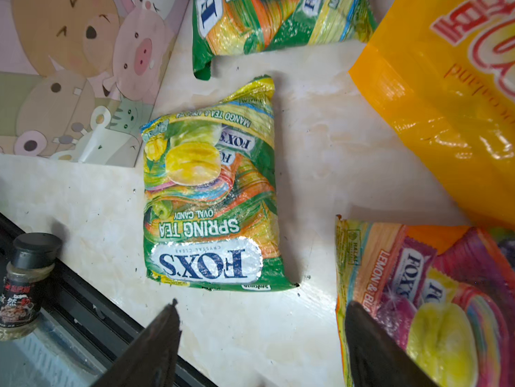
> In a list sorted by increasing x-coordinate, would an object exactly at the image centre come after or before the red-and-orange fruit packet at (459, 309)?
before
> Pushing the red-and-orange fruit packet at (459, 309) away from the green packet at (210, 201): left or right, camera view?
right
> If you convert top-origin pixel y to y-up coordinates using y' = height - y, which has the smaller y', the green packet at (210, 201) or the red-and-orange fruit packet at (459, 309)?
the red-and-orange fruit packet
